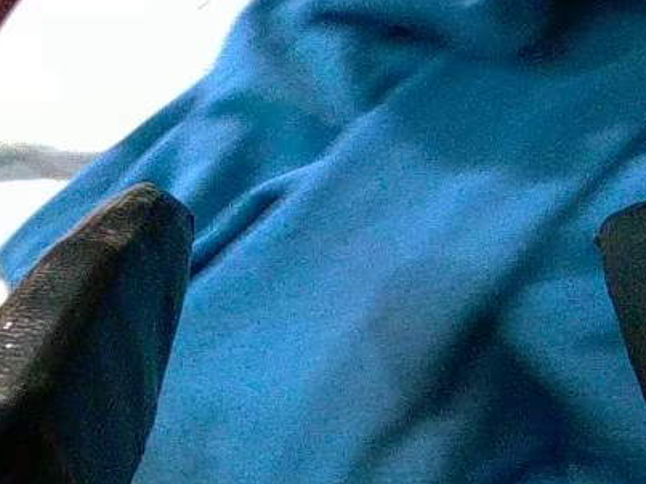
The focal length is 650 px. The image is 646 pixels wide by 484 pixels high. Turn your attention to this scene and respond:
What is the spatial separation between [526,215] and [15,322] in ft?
0.326

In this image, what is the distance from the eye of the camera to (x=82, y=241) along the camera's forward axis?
0.256 feet

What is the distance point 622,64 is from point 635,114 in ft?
0.045

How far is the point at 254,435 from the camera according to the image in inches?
5.33

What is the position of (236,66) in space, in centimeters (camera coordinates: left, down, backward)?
(2.5, -5.2, -19.1)

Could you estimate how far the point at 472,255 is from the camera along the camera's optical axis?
5.23 inches

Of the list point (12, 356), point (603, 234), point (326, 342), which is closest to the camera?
point (12, 356)

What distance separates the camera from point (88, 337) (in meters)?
0.066

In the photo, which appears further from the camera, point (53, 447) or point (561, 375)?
point (561, 375)

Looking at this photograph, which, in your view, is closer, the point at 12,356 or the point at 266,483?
the point at 12,356

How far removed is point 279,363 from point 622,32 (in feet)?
0.346

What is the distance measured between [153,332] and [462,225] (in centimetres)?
7.6

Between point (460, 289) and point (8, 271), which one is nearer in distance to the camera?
point (460, 289)

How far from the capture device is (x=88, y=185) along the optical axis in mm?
198

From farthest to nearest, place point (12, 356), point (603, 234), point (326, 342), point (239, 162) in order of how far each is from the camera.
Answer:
point (239, 162) > point (326, 342) > point (603, 234) > point (12, 356)

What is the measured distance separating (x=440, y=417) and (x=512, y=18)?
0.086 metres

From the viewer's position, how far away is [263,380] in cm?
13.8

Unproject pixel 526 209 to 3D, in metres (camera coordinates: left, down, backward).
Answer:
(-0.042, -0.007, -0.134)

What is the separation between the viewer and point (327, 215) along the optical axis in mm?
149

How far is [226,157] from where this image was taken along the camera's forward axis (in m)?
0.177

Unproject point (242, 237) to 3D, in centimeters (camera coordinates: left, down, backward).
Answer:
(1.9, -0.1, -15.4)

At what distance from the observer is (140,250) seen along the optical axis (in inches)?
3.14
